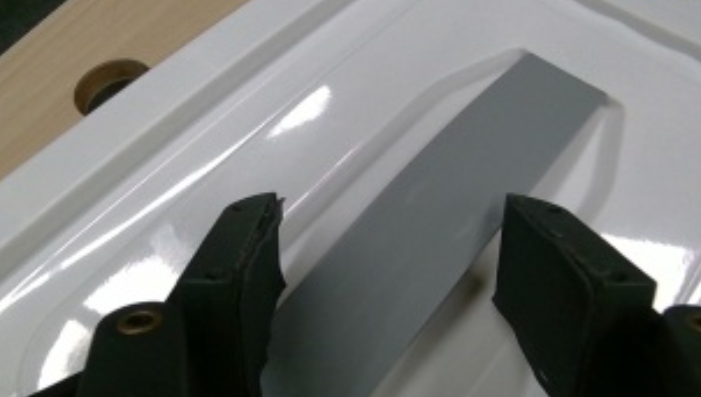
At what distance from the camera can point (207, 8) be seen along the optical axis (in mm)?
346

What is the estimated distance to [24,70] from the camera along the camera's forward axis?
319mm

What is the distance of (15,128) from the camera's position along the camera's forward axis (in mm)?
296

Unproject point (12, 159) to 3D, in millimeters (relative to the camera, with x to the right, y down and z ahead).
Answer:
(-193, -22, 286)

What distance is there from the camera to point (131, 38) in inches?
13.09

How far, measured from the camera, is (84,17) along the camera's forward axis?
343 millimetres

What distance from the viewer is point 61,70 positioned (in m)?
0.32

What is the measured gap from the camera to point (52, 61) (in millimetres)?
323

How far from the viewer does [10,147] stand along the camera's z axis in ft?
0.95

